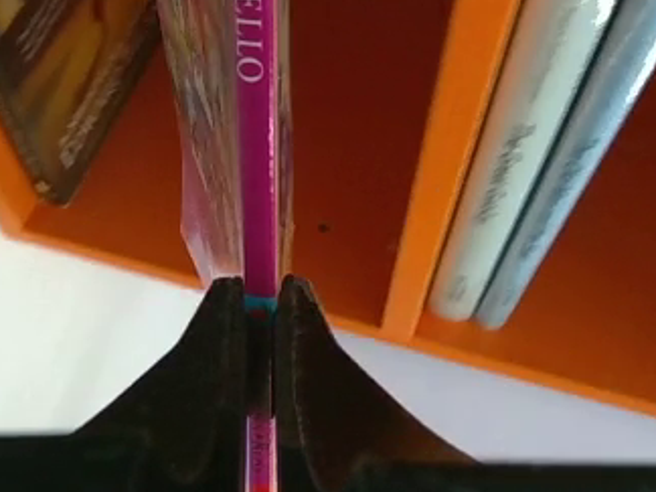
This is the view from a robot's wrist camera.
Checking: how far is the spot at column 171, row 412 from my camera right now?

8.5 cm

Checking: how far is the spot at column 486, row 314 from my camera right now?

32.2 cm

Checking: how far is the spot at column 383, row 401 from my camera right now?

9.0 cm

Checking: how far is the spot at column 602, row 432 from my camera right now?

98.5 cm

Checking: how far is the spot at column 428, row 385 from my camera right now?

101.8 cm

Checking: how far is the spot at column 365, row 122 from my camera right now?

37.4 cm

